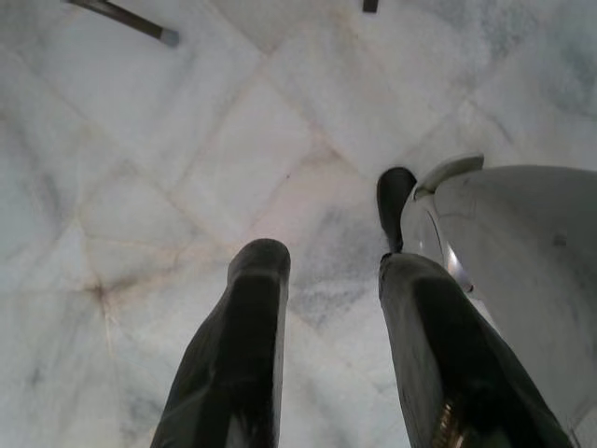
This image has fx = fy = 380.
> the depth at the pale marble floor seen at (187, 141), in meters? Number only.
0.651
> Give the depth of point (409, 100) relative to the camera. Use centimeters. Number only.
60.7
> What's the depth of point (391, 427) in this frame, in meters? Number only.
0.666
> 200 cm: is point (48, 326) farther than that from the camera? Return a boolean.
False
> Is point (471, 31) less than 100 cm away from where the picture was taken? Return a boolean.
True
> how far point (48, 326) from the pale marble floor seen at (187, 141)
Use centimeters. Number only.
44.6
